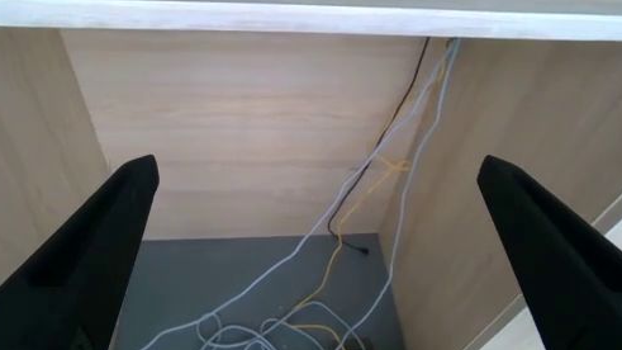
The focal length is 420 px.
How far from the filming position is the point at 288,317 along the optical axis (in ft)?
3.761

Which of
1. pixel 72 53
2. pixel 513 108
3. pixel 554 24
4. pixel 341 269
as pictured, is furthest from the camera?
pixel 341 269

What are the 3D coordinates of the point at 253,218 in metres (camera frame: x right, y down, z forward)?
(-0.171, 0.132, 1.241)

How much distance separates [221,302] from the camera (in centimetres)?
115.8

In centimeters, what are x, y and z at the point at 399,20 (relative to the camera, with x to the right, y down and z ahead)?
(5.1, -8.9, 25.0)

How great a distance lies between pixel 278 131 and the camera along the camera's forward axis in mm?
1005

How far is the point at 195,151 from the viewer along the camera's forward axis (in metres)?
1.024

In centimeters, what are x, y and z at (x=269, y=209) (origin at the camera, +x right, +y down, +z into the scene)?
(-12.3, 10.3, 121.8)

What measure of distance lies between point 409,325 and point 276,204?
0.482 meters

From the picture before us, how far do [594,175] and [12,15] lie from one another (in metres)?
0.614

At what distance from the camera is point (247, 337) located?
110.3 cm

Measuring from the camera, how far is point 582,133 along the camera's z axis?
0.570 metres

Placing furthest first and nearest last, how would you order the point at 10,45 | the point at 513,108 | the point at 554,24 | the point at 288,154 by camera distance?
the point at 288,154, the point at 513,108, the point at 10,45, the point at 554,24

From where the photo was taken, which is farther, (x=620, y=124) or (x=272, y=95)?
(x=272, y=95)

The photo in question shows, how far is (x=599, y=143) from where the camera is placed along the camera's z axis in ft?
1.777

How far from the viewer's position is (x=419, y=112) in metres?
0.972

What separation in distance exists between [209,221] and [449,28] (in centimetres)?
106.9

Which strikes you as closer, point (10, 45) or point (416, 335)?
point (10, 45)

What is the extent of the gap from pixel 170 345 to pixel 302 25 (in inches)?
41.34

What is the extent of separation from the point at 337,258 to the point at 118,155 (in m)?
0.681

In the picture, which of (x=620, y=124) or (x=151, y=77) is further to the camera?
(x=151, y=77)

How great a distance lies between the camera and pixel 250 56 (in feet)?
2.811

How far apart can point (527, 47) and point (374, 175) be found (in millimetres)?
539
